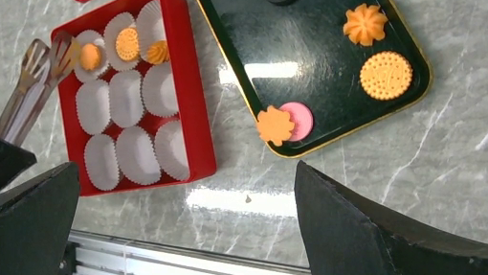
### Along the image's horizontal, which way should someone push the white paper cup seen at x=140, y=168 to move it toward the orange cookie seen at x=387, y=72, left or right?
right

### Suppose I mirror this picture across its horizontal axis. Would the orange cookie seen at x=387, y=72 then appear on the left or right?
right

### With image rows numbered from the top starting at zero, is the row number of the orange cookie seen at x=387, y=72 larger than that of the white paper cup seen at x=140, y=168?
no

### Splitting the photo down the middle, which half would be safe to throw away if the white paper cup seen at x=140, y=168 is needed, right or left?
right

